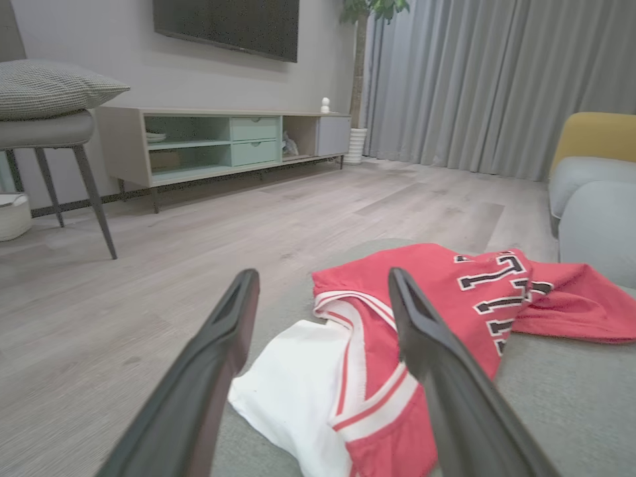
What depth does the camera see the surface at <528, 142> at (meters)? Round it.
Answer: About 3.2 m.
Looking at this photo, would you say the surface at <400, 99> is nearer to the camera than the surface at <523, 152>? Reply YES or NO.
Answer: NO
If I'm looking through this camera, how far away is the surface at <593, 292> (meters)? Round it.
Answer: The camera is 0.3 m from the surface at <593, 292>.
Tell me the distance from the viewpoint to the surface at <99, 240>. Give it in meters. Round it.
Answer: Depth: 1.4 m.
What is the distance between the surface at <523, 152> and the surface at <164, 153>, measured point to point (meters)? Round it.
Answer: Around 3.3 m.
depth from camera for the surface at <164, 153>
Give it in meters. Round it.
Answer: Roughly 1.9 m from the viewpoint.
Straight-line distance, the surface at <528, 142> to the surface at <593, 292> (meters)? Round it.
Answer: About 3.5 m apart.
